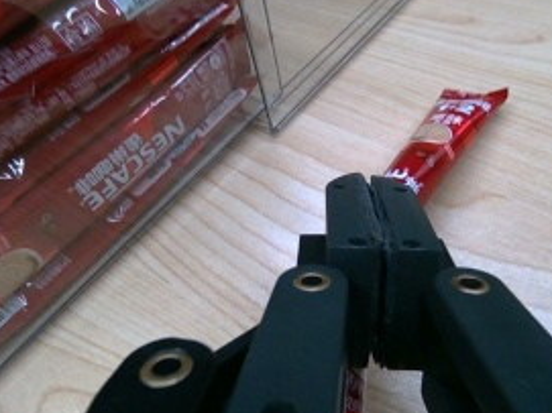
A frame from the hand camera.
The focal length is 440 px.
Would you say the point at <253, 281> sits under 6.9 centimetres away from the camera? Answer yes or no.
no
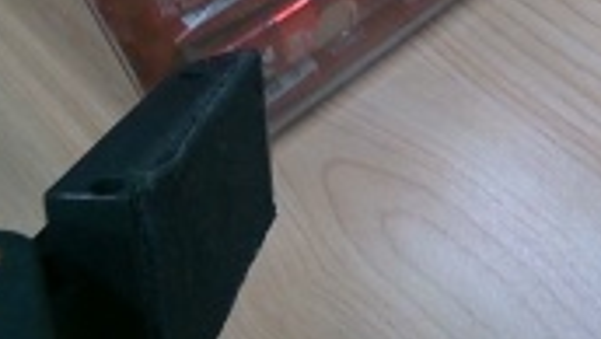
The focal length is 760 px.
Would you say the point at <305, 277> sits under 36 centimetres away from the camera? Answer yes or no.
yes
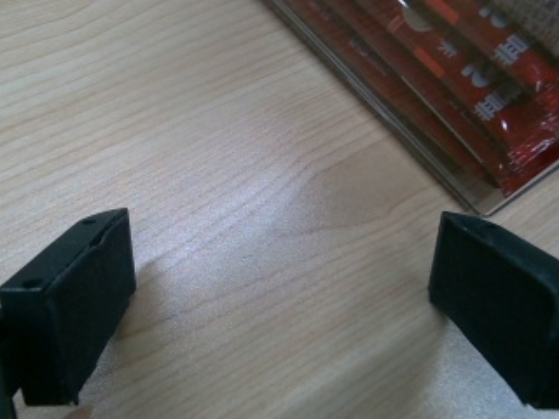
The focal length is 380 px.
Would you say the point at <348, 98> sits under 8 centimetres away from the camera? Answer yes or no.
no
